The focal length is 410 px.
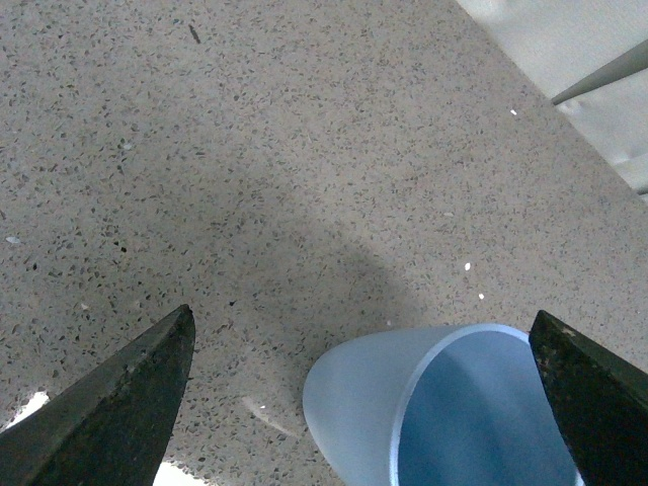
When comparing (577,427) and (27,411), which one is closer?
(577,427)

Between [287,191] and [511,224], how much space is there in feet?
0.57

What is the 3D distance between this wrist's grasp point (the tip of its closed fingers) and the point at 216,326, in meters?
0.11

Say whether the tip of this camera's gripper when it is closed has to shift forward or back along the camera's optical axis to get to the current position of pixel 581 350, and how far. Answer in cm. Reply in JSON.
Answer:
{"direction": "back", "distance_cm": 1.8}

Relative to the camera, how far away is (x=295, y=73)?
23.9 cm

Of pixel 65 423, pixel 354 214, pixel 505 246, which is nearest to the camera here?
pixel 65 423

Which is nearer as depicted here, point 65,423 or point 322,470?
point 65,423

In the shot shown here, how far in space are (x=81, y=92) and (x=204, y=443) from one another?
0.17 m

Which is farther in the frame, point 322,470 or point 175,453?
point 322,470

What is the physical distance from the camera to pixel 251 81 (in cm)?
22.6

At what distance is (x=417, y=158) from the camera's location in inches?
10.46

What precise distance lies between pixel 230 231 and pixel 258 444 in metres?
0.10

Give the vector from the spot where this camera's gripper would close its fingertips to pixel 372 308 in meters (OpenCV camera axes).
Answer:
(0.017, 0.015, 0.129)

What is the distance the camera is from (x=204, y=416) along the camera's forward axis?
0.18 metres

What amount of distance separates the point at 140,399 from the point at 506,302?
25.6cm

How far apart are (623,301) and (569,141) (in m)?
0.14

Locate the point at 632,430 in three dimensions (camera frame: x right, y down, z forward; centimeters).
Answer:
(5.6, 3.3, 7.3)

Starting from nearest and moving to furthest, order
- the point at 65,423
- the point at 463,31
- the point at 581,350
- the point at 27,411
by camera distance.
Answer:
the point at 65,423
the point at 581,350
the point at 27,411
the point at 463,31

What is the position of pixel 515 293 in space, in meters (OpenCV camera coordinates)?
(0.135, 0.030, 0.281)

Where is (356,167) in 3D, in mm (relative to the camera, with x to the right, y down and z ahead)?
(20, -49, 244)

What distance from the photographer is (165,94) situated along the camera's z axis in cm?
20.5

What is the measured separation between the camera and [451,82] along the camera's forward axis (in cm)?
29.3

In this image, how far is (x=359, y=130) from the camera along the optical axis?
0.822 ft

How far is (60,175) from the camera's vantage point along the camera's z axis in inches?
7.01

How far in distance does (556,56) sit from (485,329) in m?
0.28

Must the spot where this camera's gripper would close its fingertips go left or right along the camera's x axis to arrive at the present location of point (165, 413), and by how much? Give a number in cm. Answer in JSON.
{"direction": "left", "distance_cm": 4.5}

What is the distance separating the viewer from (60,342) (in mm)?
167
